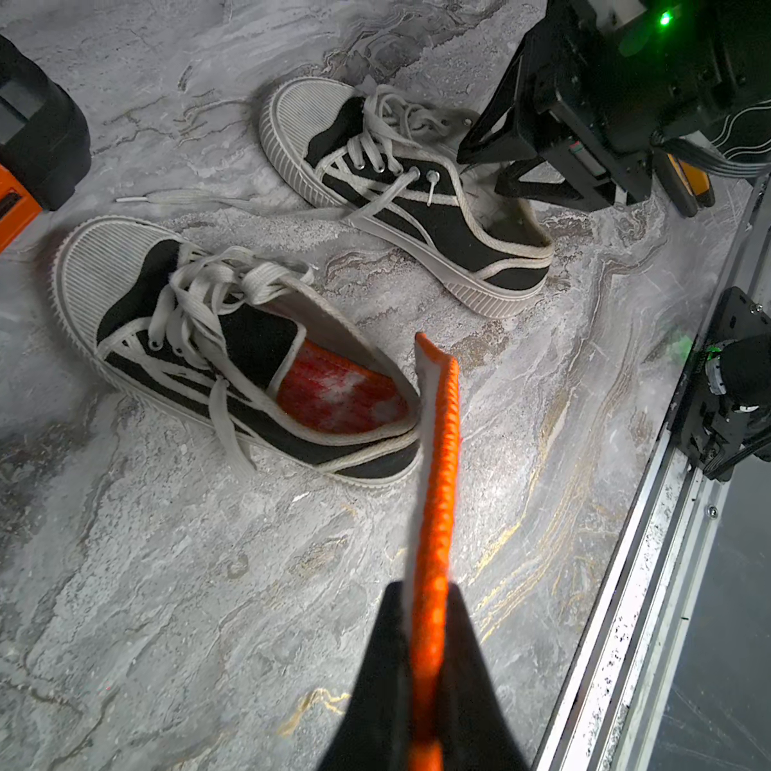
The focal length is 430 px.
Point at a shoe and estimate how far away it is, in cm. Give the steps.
Location: (208, 333)
Endpoints: (75, 230), (411, 469)
Size in pixels = √((411 − 75)² + (469 − 230)²) = 412 px
True size ≈ 23.2 cm
Depth = focal length × true size / size in pixels = 430 × 23.2 / 412 = 24.2 cm
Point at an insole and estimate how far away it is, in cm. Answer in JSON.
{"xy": [336, 397], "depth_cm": 27.2}
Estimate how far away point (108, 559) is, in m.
0.25
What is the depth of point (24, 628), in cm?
23.2
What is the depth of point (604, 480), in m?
0.38
